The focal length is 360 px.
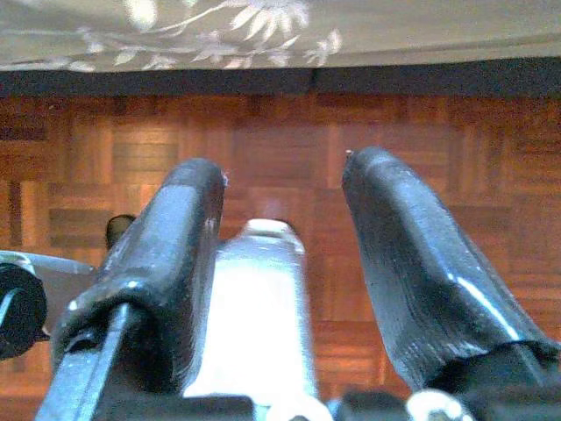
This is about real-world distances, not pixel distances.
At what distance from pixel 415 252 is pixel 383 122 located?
689 millimetres

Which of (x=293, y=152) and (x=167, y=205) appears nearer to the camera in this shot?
(x=167, y=205)

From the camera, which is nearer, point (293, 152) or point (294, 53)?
point (294, 53)

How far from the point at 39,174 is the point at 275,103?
0.49 meters

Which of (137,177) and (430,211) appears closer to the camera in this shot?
(430,211)

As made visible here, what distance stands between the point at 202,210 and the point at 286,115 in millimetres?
654

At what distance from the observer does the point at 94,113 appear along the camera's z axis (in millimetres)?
699

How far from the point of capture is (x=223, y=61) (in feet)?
1.60

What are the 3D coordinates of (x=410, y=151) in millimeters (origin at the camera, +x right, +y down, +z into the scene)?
(267, -113, 706)

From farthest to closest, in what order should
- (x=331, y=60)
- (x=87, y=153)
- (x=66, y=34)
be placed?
1. (x=87, y=153)
2. (x=331, y=60)
3. (x=66, y=34)

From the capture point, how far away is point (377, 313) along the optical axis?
0.259 feet

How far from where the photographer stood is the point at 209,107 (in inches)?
27.36

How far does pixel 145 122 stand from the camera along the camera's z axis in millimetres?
700

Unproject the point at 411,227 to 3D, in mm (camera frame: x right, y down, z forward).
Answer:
(24, 4, 62)

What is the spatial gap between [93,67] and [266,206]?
14.69 inches

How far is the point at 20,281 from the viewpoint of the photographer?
30.6cm

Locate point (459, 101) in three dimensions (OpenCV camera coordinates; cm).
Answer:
(36.4, -21.2, 69.8)

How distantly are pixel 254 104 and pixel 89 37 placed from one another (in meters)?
0.33

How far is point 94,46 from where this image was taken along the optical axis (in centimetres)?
43.9

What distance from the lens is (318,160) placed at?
70.6 centimetres

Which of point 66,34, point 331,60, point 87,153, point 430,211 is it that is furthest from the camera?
point 87,153

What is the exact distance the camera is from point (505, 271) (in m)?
0.73

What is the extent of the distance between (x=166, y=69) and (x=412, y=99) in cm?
46.7
